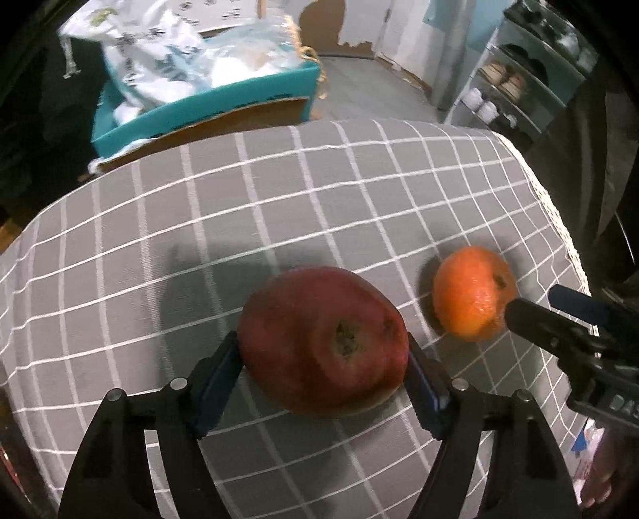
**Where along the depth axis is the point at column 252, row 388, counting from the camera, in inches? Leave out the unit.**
4.9

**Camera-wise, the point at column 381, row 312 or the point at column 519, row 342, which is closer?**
point at column 381, row 312

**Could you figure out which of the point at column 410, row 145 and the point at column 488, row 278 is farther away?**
point at column 410, row 145

